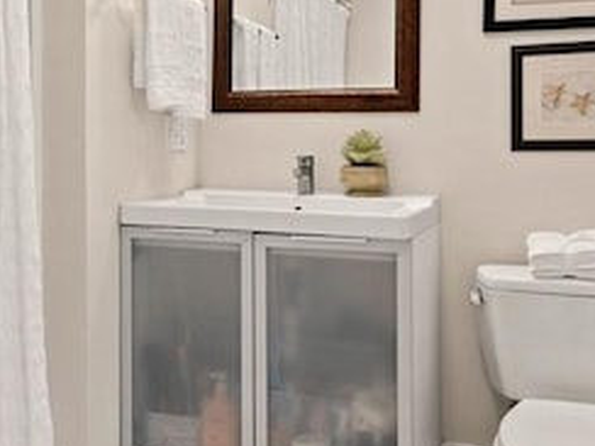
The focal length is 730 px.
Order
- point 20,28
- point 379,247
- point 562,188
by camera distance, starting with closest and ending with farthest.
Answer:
1. point 20,28
2. point 379,247
3. point 562,188

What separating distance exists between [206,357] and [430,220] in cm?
75

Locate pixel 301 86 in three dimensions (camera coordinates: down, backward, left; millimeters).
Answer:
(-465, -2447, -3)

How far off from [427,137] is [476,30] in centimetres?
36

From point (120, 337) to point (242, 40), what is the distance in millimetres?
1084

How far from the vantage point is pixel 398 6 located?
233 centimetres

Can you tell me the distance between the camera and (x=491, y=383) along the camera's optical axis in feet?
7.67

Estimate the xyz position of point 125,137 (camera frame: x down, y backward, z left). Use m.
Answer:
(-0.26, -2.12, 0.52)

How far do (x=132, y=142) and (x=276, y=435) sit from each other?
0.93m

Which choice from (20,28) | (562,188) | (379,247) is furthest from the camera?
(562,188)

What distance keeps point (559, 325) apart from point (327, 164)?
84 centimetres

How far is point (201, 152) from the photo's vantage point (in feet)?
8.42

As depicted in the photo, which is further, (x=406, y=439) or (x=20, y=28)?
(x=406, y=439)

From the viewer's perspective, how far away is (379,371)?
1972 millimetres

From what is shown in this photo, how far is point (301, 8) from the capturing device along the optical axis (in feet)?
8.01

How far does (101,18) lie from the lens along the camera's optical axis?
1973mm

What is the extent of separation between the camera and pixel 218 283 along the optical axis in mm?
2062

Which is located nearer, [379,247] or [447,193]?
[379,247]

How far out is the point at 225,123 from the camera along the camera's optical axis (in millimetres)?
2535

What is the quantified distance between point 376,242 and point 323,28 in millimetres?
863

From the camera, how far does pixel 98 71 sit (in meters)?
1.97

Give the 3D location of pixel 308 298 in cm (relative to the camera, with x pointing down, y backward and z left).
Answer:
(20, -200, -2)

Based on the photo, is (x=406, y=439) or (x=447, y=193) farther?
(x=447, y=193)
